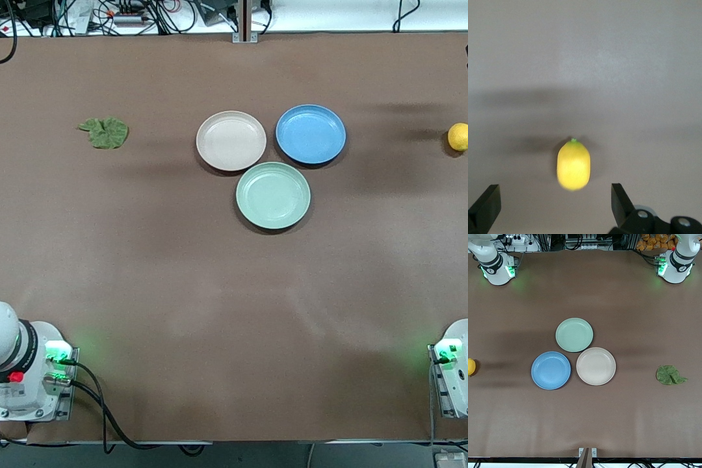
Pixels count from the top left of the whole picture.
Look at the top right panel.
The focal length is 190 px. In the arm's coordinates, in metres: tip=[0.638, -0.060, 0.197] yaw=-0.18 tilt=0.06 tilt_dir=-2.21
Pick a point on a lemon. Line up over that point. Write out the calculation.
Lemon: pixel (573, 165)
Going straight down, the gripper lands at: (564, 131)
Gap right in the image ≈ 0.014 m
Gap up in the image ≈ -0.044 m
Image right, in the arm's axes = (cos(yaw), sin(yaw)) = (cos(-0.18), sin(-0.18)) = (0.984, -0.179)
Image up, in the arm's axes = (-sin(yaw), cos(yaw)) = (0.179, 0.984)
Move = gap right × image right + gap up × image up = 0.014 × (0.984, -0.179) + (-0.044) × (0.179, 0.984) = (0.006, -0.046) m
Goal = tip + move = (0.638, -0.060) + (0.006, -0.046) = (0.644, -0.106) m
Length of the move = √(0.006² + (-0.046)²) = 0.046 m
Lined up before the move (within 0.02 m)? 0.046 ≥ 0.02, so no
